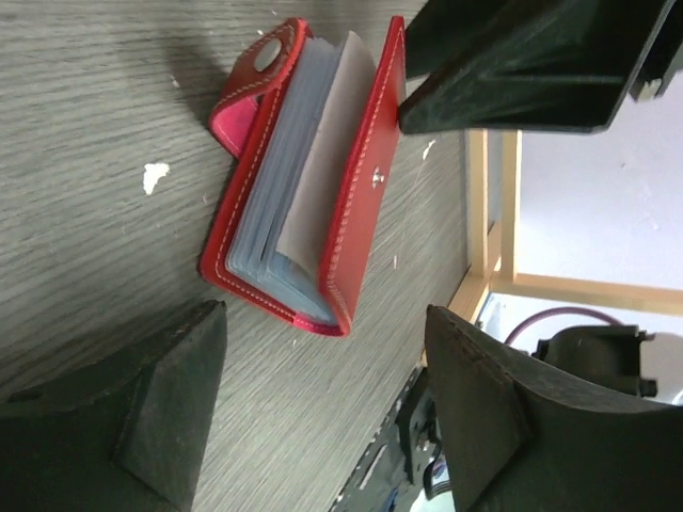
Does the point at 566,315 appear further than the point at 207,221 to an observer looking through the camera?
Yes

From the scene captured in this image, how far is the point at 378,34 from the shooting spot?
0.24m

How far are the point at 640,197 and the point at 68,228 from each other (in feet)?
2.07

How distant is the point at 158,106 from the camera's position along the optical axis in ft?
0.41

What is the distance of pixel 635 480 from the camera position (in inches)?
2.04

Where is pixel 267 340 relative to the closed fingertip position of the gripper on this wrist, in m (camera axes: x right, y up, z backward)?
(-0.023, -0.014, -0.029)

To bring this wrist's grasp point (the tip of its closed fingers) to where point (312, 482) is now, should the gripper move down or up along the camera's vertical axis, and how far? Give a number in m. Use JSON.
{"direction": "down", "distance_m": 0.090}

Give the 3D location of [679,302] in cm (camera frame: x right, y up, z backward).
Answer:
(27.4, -3.8, -37.8)

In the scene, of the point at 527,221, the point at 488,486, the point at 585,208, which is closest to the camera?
the point at 488,486

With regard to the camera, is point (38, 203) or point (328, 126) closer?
point (38, 203)

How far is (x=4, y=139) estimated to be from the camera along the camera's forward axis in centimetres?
9.2

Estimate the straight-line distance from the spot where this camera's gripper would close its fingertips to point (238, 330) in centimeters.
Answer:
3.4

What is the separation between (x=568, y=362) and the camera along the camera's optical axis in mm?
336

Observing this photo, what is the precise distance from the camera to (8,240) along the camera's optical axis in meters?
0.09

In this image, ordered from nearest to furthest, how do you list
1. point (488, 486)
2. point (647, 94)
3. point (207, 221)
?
point (488, 486)
point (207, 221)
point (647, 94)

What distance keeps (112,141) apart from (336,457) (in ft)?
0.64

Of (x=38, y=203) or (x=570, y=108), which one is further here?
(x=570, y=108)

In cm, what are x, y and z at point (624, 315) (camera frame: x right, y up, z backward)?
(26.1, -5.5, -42.8)

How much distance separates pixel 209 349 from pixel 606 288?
385 mm

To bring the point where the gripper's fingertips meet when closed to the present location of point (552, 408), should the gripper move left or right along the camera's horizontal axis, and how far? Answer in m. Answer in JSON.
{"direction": "right", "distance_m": 0.036}

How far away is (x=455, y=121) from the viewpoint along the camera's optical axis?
0.18m

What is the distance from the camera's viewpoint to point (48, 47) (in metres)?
0.10

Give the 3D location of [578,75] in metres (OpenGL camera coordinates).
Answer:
(0.085, 0.065, -0.166)

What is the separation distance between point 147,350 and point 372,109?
9.5 centimetres

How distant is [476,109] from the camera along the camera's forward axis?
0.18m

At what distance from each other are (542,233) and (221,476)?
0.58 m

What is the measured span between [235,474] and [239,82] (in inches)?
5.36
